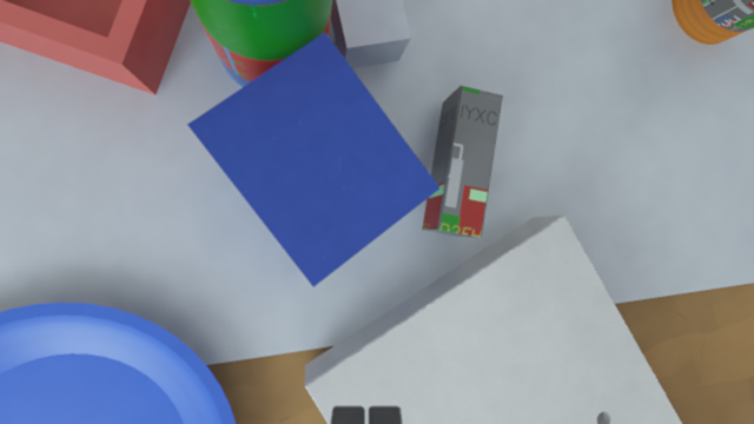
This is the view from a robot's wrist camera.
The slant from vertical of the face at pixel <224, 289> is 90°.
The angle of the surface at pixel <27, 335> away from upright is 64°.
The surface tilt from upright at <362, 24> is 90°.
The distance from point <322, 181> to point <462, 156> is 64 mm.
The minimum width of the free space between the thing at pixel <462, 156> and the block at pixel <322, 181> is 9 mm.
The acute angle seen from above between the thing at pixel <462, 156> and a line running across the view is 80°.
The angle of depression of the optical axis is 80°.
